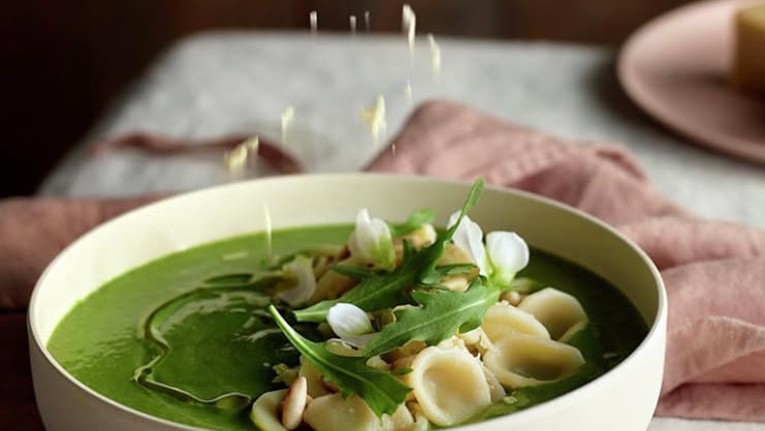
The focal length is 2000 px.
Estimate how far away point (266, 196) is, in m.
0.67
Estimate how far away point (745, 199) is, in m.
0.83
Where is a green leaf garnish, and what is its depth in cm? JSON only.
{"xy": [395, 279], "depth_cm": 57.2}
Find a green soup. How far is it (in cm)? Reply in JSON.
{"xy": [237, 345], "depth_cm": 57.4}
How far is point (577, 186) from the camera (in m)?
0.77
